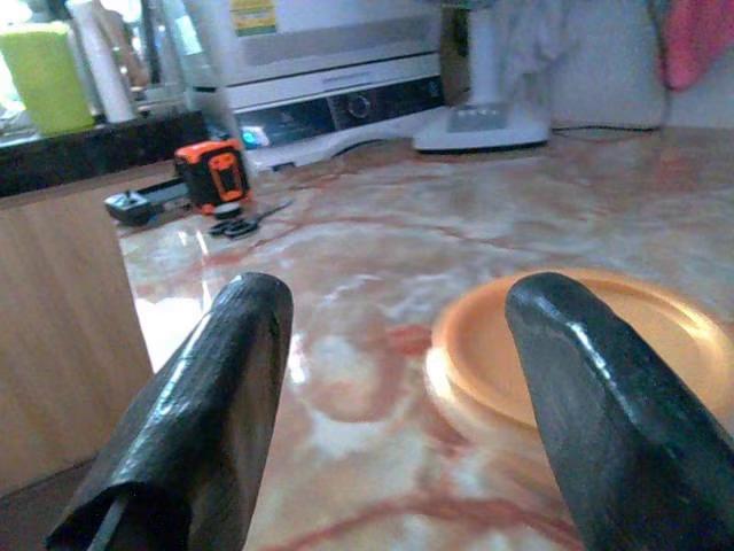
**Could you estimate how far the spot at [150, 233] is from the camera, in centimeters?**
Estimated at 55.9 cm.

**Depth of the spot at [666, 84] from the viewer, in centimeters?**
Its depth is about 73.9 cm.

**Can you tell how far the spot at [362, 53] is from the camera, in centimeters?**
It's about 87.1 cm away.

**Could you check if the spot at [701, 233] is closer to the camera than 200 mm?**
No

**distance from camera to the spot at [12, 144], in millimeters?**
Somewhere near 858 mm.

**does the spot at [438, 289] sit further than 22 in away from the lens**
No

